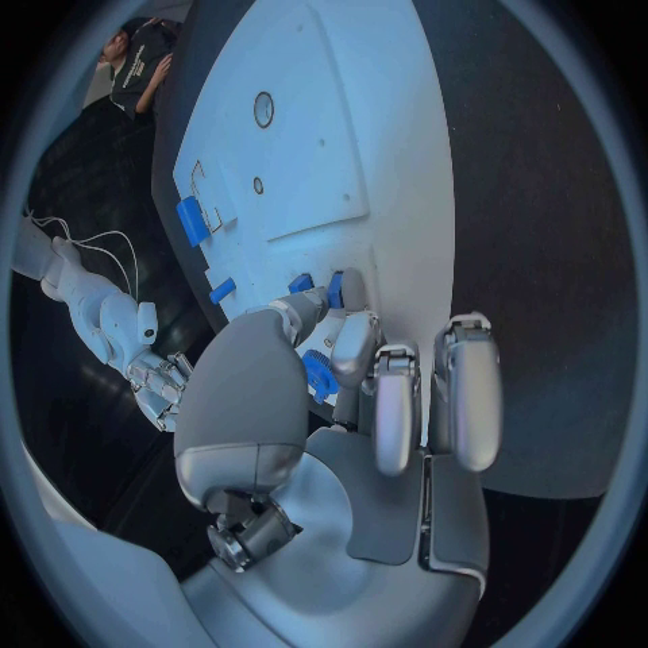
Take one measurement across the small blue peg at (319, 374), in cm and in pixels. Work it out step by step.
Actual span ~ 5.9 cm
Opposite edges: (311, 350), (327, 397)
Span in pixels = sqrt((327 - 311)**2 + (397 - 350)**2) = 50 px
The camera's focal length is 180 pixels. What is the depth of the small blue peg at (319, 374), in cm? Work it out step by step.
Distance = focal length * actual span / span in pixels = 180 * 5.9 / 50 = 21.2 cm
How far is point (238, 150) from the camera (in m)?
0.123
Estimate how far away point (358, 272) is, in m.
0.124
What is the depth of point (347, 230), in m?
0.119
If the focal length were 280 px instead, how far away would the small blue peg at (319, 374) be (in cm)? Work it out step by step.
Distance = focal length * actual span / span in pixels = 280 * 5.9 / 50 = 33.0 cm
